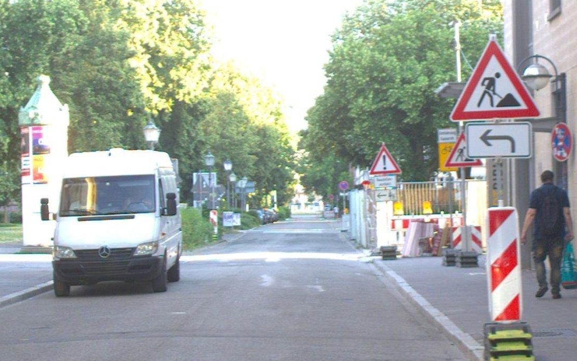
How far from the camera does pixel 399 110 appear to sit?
80097 millimetres

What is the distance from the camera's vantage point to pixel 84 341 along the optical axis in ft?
65.3

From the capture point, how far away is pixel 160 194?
104ft

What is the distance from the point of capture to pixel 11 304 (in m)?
27.3

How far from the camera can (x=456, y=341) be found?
20306 mm

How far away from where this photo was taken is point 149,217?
3019cm

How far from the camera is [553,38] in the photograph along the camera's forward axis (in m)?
32.7

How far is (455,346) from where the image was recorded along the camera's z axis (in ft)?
63.1

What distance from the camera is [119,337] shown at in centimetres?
2050
